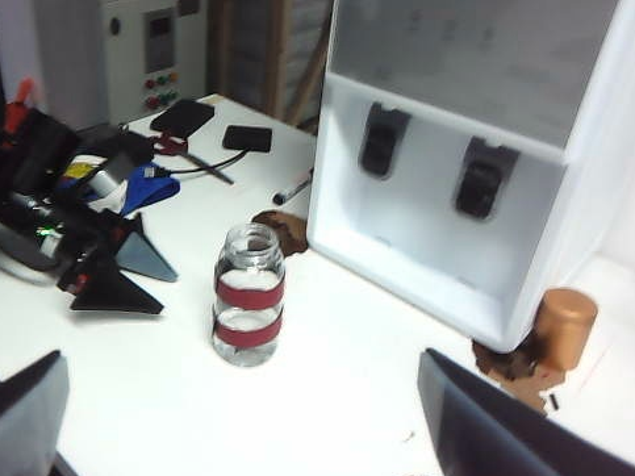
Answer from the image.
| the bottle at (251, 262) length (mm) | 137 |
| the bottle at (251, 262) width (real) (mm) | 59 |
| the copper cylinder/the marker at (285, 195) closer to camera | copper cylinder |
